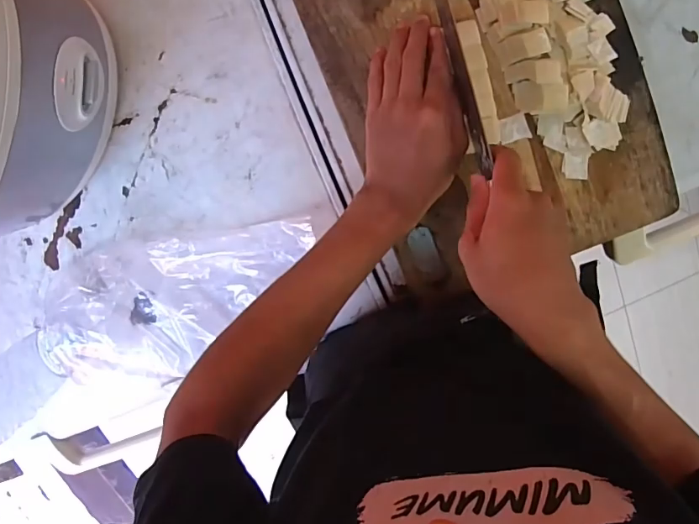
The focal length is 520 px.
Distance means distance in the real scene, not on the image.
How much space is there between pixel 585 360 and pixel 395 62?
27.3 centimetres

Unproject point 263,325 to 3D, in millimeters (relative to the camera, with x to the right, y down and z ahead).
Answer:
(-65, 47, 382)

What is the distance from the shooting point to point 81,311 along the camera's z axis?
0.53 m

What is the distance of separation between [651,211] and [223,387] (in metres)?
0.43

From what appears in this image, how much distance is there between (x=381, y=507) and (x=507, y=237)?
0.587 ft

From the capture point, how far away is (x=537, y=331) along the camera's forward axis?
0.30m

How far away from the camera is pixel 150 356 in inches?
21.67

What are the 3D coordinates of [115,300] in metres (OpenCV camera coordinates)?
(-0.265, 0.039, 0.538)

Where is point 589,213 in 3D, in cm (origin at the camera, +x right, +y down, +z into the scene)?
(23.2, -5.0, 46.5)

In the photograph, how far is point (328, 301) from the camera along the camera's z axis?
39.7cm

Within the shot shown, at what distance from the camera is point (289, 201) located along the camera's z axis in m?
0.50

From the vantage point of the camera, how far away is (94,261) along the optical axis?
52.8cm

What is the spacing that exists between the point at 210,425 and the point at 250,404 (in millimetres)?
34

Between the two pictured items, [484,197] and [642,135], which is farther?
[642,135]

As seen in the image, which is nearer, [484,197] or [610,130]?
[484,197]

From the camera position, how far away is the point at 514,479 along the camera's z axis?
0.813 feet

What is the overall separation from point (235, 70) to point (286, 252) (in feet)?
0.62

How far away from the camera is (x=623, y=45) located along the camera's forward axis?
16.18 inches

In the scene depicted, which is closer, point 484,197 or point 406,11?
point 484,197

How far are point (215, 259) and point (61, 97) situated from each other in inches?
8.78

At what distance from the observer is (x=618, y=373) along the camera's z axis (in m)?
0.30
